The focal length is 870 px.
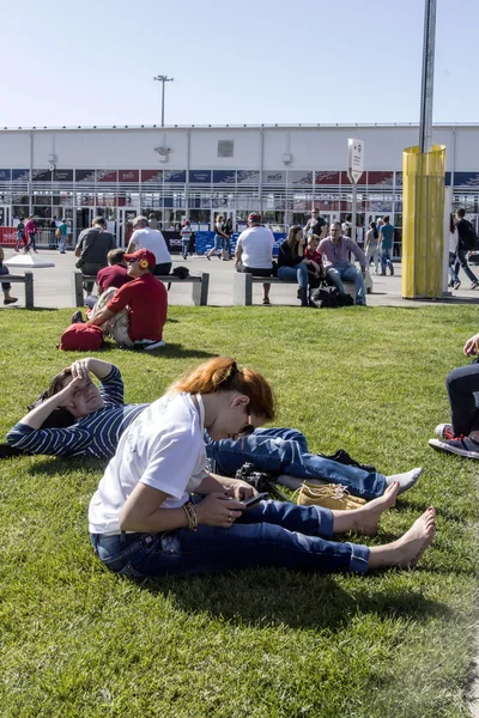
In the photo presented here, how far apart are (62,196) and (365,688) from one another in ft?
167

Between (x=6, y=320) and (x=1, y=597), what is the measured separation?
380 inches

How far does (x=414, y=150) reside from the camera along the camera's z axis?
1648cm

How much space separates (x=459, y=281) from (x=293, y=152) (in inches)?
1071

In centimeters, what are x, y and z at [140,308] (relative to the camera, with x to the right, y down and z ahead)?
(-110, -57, 973)

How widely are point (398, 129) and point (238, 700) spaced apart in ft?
143

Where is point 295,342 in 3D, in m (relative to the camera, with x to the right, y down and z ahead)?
(0.68, -0.20, 10.63)

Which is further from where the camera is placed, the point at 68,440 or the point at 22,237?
the point at 22,237

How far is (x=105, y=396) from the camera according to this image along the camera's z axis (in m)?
5.59

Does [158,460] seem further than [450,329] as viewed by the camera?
No

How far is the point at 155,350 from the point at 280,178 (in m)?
38.0

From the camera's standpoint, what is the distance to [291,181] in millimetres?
46312

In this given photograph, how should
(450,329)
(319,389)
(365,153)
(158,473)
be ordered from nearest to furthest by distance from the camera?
(158,473) → (319,389) → (450,329) → (365,153)

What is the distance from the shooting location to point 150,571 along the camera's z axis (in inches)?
146

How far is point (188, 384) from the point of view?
3.53 metres

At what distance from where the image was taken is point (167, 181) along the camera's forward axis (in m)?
48.9

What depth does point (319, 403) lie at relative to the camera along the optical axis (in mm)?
7234

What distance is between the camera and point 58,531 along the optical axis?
14.3 feet

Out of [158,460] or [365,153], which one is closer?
[158,460]

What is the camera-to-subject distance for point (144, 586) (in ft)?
12.1

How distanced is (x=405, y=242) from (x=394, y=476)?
39.2 feet

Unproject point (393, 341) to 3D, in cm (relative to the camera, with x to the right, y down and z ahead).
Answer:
(192, -22, 1084)

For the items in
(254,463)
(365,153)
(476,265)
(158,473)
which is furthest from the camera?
(365,153)
